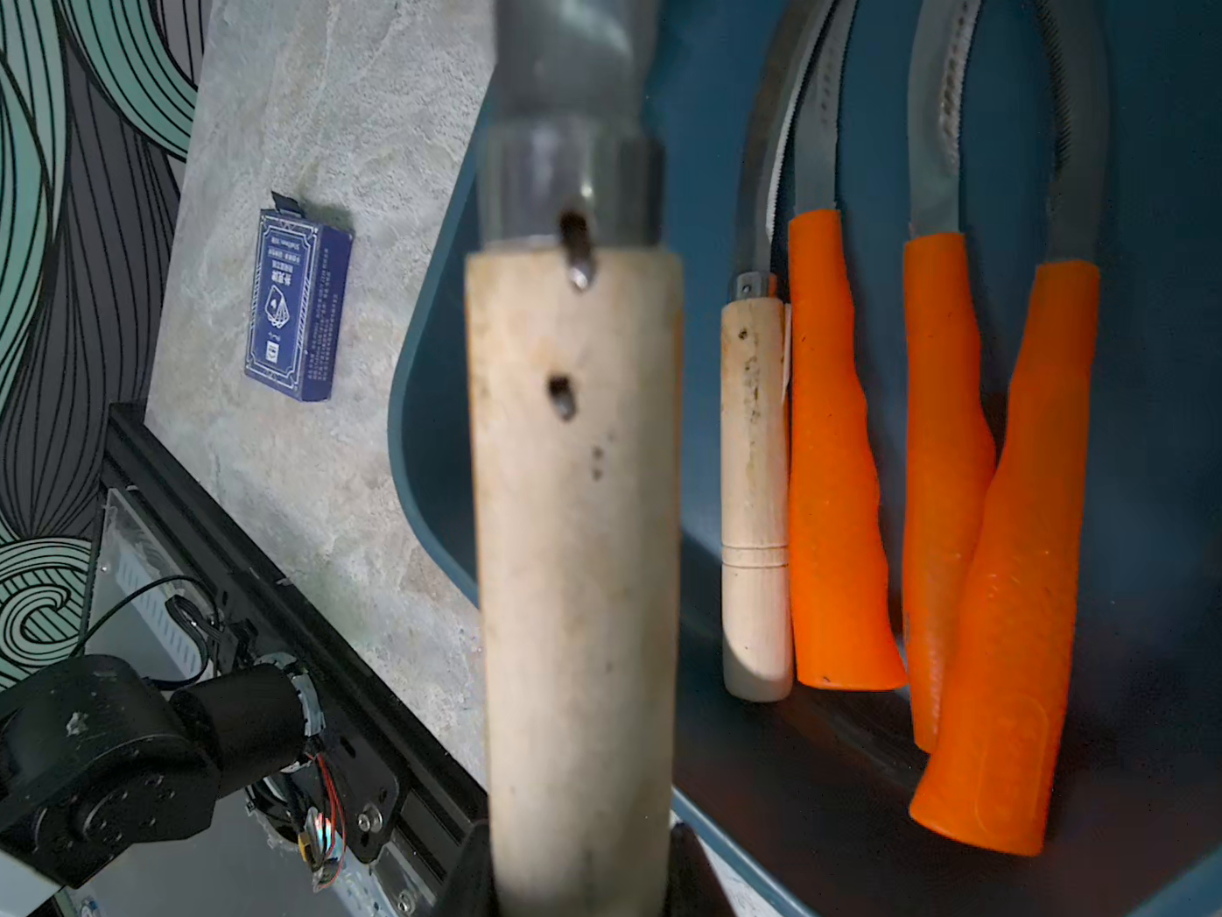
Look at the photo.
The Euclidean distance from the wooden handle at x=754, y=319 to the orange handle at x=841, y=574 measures 8.3 cm.
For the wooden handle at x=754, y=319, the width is 2.0 cm.
